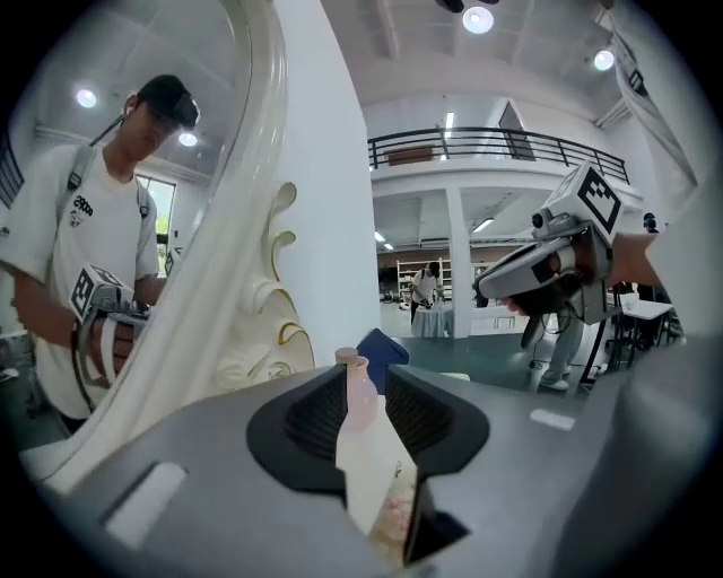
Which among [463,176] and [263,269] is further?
[463,176]

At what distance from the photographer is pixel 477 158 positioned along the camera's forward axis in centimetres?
197.4

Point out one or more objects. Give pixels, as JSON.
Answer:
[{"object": "bottle", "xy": [357, 395]}]

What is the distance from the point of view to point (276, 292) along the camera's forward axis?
0.571ft

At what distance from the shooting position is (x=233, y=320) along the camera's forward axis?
0.12 meters

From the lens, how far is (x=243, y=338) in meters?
0.13

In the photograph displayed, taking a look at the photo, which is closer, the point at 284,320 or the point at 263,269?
the point at 263,269

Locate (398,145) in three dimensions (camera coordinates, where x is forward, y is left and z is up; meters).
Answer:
(2.502, -0.628, 2.558)

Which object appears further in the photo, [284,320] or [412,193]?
[412,193]

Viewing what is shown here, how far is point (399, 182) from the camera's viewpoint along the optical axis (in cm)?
241.5

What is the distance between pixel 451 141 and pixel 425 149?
53.2 centimetres

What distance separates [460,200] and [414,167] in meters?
0.87

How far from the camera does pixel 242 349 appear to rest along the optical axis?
0.13m

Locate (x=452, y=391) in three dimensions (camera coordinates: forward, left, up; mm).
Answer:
(62, -38, -45)

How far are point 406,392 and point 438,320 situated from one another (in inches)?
107.46

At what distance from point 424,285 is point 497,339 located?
1465 mm

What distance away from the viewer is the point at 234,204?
0.373ft

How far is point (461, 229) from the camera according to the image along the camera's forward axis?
220.9 cm
